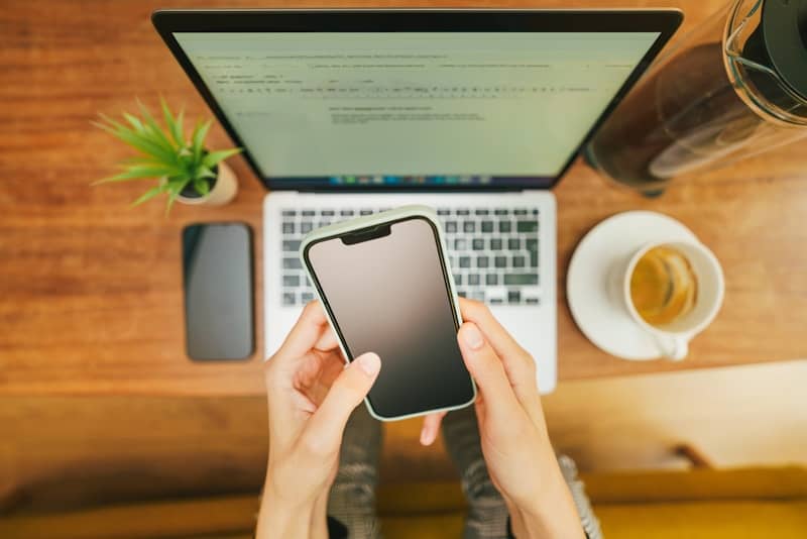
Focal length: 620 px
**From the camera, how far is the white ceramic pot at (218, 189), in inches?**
about 23.0 inches

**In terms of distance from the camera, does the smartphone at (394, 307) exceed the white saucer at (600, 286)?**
nope

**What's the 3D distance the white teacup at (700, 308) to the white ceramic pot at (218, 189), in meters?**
about 0.455 meters

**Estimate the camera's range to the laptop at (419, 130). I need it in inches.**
about 20.7 inches

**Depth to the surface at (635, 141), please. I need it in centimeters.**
about 57.9 centimeters

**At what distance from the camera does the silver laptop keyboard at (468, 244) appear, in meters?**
about 0.611 meters

